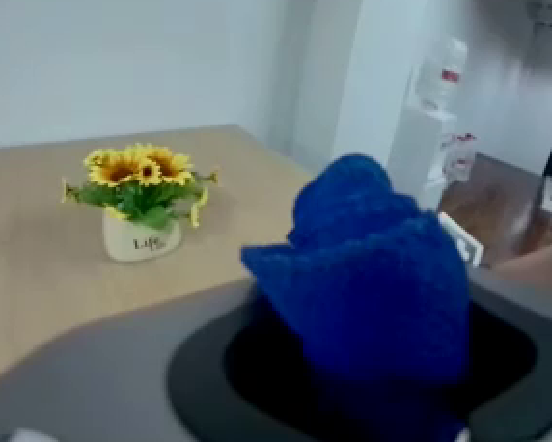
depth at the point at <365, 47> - 91 cm
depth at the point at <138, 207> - 44 cm
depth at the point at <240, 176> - 78 cm
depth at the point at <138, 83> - 80 cm
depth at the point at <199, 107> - 96 cm
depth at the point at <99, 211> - 56 cm
